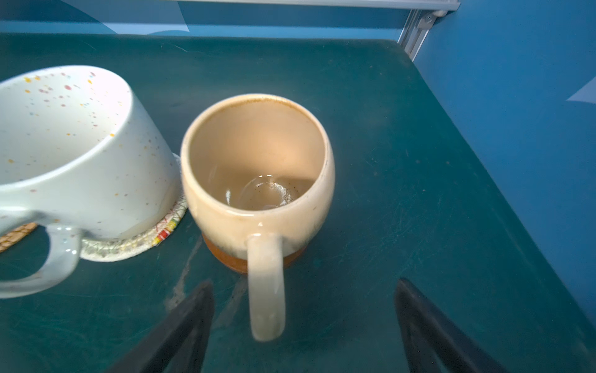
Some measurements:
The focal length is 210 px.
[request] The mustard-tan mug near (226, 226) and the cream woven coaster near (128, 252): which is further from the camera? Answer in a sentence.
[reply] Given the mustard-tan mug near (226, 226) and the cream woven coaster near (128, 252), the farther one from the lens is the cream woven coaster.
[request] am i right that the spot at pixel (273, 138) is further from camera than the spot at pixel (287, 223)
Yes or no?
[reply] yes
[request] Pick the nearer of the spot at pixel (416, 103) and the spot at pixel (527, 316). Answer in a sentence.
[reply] For the spot at pixel (416, 103) versus the spot at pixel (527, 316), closer to the camera is the spot at pixel (527, 316).
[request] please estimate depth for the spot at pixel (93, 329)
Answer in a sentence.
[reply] From the viewpoint of this photo, the spot at pixel (93, 329) is 6 inches away.
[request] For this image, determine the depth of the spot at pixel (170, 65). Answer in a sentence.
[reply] The estimated depth of the spot at pixel (170, 65) from the camera is 12 inches.
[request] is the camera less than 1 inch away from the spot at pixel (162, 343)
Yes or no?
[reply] no
